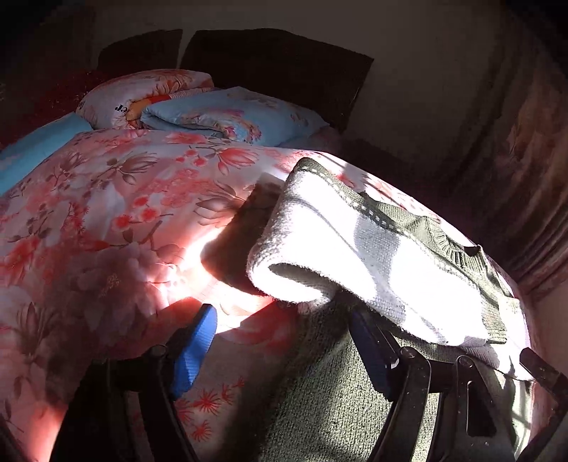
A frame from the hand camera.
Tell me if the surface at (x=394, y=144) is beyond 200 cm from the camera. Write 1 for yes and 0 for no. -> 0
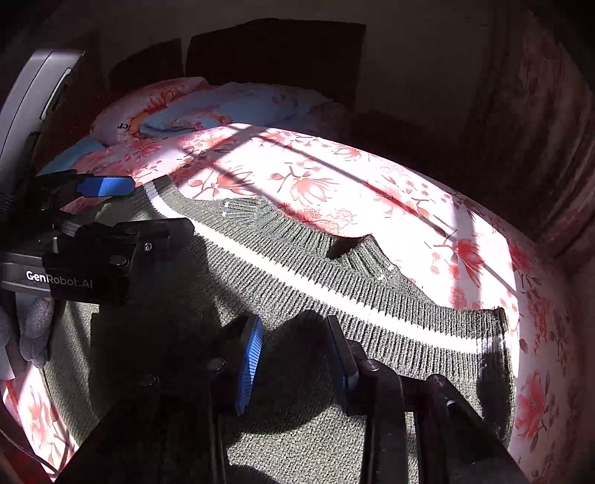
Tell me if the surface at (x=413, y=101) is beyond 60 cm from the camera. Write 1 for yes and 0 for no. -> 1
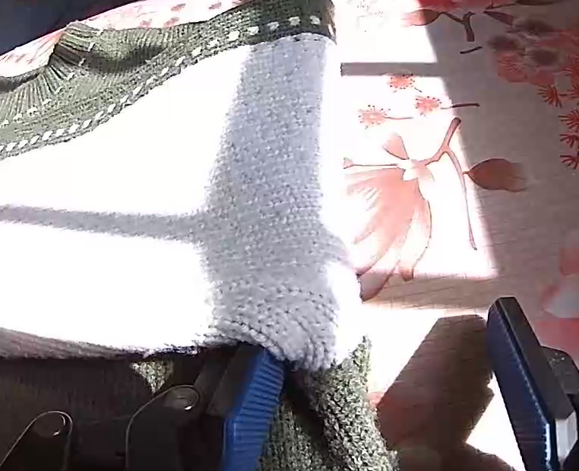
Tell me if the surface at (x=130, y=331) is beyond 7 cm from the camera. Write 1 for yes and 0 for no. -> 1
